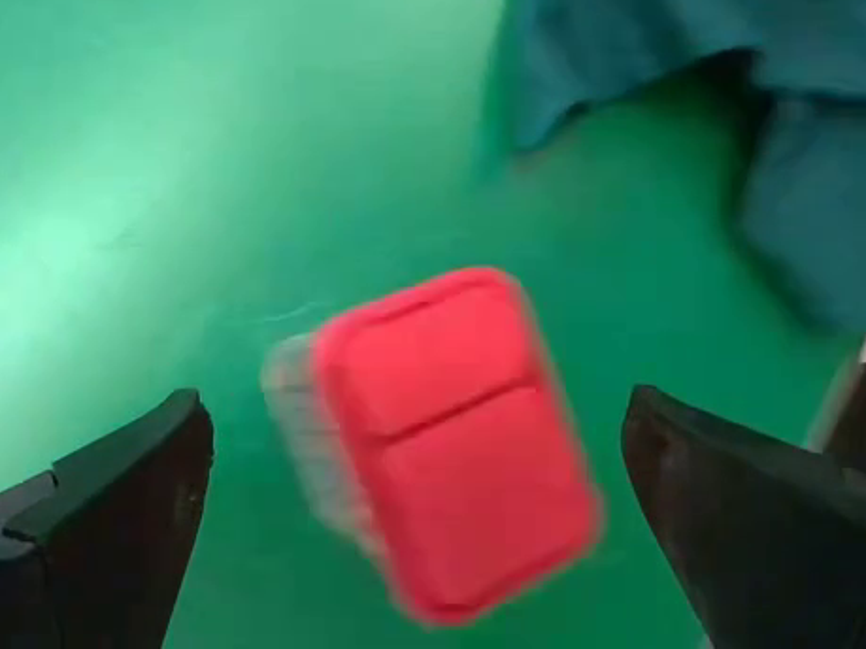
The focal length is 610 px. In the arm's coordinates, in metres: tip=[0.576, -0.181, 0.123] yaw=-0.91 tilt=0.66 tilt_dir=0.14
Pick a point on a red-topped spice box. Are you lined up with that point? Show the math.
Red-topped spice box: pixel (449, 440)
Spot straight below the gripper: (391, 423)
Gap right in the picture ~ 0.013 m
Gap up in the picture ~ -0.003 m
Picture right, in the arm's axes = (cos(yaw), sin(yaw)) = (cos(-0.91), sin(-0.91)) = (0.614, -0.790)
Picture up, in the arm's axes = (-sin(yaw), cos(yaw)) = (0.790, 0.614)
Move = gap right * picture right + gap up * picture up = 0.013 * (0.614, -0.790) + (-0.003) * (0.790, 0.614) = (0.006, -0.012) m
Target = tip + move = (0.576, -0.181) + (0.006, -0.012) = (0.582, -0.193) m
Length of the move = sqrt(0.006**2 + (-0.012)**2) = 0.013 m
Lined up (within 0.02 m)? 0.013 < 0.02, so yes
